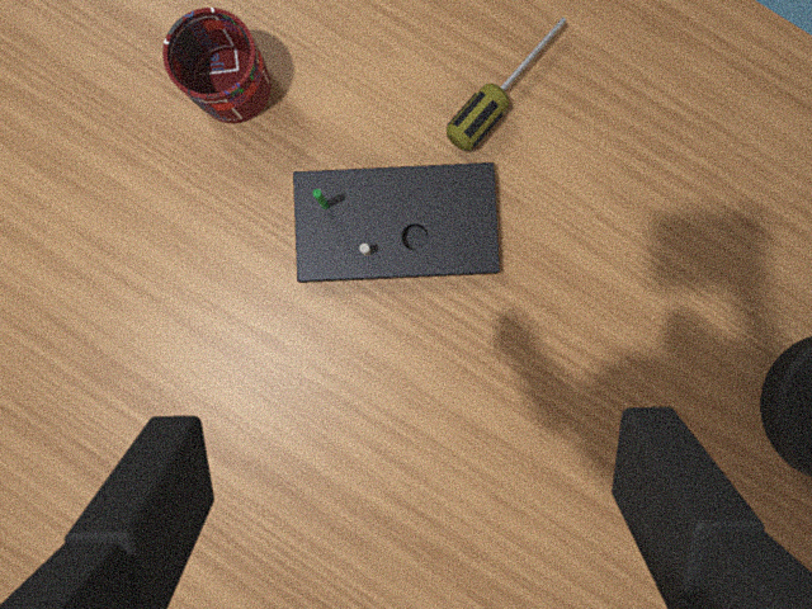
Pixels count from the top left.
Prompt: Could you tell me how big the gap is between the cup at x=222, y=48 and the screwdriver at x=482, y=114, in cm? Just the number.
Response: 11.1

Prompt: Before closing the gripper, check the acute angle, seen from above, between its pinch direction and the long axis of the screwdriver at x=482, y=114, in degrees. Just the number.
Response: 48

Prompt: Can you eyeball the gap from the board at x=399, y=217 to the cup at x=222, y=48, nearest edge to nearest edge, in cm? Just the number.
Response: 4.5

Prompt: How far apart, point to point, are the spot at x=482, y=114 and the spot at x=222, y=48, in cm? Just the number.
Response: 16.6

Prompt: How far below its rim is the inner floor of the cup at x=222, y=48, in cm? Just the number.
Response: 4.2

